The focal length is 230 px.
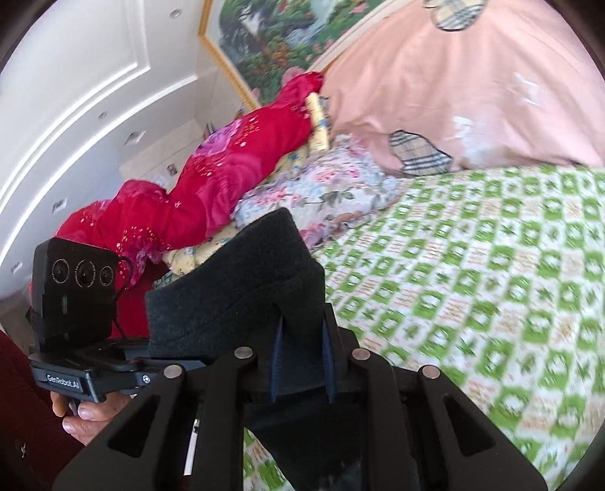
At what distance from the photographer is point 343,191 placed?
1.857 feet

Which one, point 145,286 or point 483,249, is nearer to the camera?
point 483,249

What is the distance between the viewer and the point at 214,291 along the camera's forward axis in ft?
0.331

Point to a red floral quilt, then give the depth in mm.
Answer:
(227, 170), 546 mm

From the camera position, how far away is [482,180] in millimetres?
324

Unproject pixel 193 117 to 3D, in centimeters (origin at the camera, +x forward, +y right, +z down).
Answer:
(242.7, -138.0, -169.7)

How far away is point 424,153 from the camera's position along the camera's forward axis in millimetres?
446

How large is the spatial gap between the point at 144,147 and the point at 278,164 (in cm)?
266.9

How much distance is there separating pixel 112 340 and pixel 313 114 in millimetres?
726

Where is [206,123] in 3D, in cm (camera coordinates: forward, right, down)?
(231.4, -111.2, -148.8)

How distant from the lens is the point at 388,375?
0.067 meters

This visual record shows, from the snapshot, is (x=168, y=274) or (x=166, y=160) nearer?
(x=168, y=274)

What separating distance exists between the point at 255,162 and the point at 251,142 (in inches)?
2.38

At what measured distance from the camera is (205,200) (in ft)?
1.746

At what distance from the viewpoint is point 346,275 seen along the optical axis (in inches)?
17.18

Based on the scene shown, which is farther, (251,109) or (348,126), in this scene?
(251,109)

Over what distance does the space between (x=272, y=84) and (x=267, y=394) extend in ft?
4.484

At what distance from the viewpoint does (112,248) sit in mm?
437
